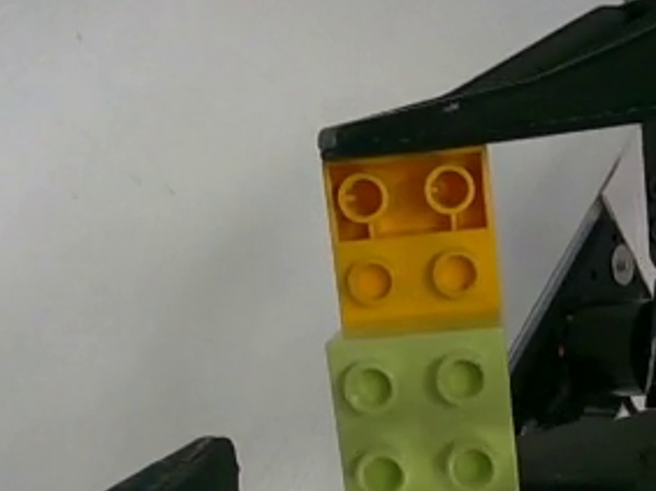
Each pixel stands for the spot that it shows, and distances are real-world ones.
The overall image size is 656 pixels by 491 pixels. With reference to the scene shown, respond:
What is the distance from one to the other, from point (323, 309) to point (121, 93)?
13.7 cm

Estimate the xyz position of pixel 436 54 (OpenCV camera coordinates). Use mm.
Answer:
(63, -108, 528)

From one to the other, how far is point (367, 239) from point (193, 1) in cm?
27.3

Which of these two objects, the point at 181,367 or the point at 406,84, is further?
the point at 406,84

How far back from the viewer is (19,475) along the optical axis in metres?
0.347

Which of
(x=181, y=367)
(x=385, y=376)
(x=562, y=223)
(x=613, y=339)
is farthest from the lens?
(x=562, y=223)

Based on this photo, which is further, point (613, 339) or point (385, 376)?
point (613, 339)

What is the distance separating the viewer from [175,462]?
0.440 feet

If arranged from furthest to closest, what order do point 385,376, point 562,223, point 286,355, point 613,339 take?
1. point 562,223
2. point 613,339
3. point 286,355
4. point 385,376

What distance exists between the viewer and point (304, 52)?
46.1 centimetres

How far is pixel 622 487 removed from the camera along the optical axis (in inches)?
6.22

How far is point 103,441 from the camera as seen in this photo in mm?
370

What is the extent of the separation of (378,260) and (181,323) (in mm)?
242

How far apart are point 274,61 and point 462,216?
0.291 metres

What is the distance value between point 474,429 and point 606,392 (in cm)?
42.9

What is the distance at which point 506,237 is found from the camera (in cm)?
55.6

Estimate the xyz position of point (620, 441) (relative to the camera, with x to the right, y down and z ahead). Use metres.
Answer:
(0.061, 0.041, 0.182)

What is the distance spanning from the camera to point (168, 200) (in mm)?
402

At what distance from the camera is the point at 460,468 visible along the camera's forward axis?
0.512ft

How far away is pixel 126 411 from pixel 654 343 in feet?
1.036

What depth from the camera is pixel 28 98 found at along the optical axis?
0.366m

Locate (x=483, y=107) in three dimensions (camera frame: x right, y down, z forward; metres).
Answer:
(0.027, -0.023, 0.157)
